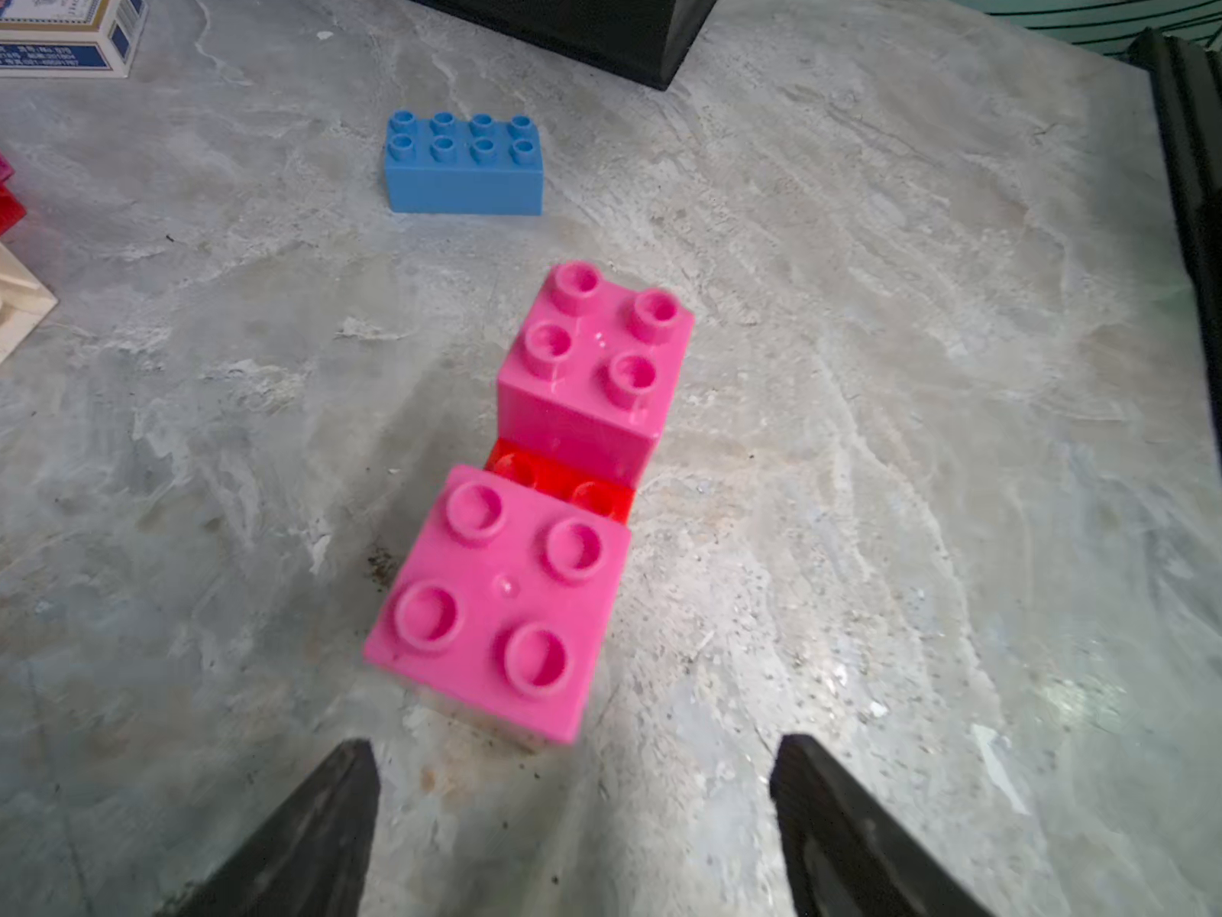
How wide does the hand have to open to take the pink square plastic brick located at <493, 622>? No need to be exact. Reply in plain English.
The physical width of the pink square plastic brick located at <493, 622> comes out to 31 millimetres.
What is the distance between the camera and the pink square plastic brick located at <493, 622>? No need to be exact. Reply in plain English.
From the viewpoint of this photo, the pink square plastic brick located at <493, 622> is 74 millimetres away.
